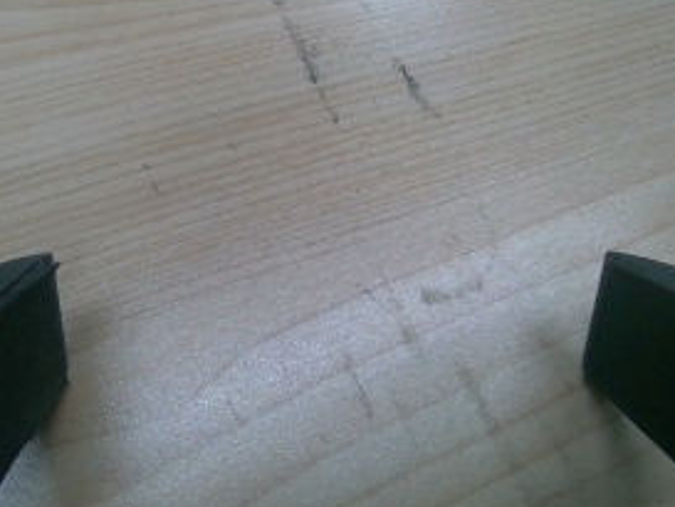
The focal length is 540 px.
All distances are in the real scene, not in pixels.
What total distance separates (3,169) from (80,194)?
19 mm

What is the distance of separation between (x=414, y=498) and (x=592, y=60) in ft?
0.360

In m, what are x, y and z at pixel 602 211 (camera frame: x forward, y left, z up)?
(0.119, -0.054, 0.009)

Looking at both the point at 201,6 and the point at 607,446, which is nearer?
the point at 607,446

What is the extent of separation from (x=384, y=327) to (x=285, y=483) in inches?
1.29

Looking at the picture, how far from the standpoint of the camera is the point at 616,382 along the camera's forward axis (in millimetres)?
87

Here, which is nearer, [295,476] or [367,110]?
[295,476]

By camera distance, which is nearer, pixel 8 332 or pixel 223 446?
pixel 8 332

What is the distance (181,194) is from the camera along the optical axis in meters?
0.109

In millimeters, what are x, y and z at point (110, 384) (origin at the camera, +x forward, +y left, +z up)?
(92, 41, -24)

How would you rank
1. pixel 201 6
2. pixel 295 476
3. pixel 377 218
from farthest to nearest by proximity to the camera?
pixel 201 6
pixel 377 218
pixel 295 476

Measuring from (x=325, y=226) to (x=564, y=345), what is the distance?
0.050m

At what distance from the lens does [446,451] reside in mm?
95

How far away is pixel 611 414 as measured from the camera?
0.101m

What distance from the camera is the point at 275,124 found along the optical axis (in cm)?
11.9

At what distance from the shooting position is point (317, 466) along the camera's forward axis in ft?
0.298

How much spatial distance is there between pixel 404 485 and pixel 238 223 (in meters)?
0.057

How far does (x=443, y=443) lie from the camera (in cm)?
9.5

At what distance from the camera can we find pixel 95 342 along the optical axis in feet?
0.310

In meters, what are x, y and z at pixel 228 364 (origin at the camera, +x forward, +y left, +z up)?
(0.096, 0.020, -0.020)

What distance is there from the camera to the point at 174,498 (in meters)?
0.086

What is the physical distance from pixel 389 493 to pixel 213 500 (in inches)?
1.14

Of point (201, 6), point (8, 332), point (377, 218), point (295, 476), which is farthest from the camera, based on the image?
point (201, 6)
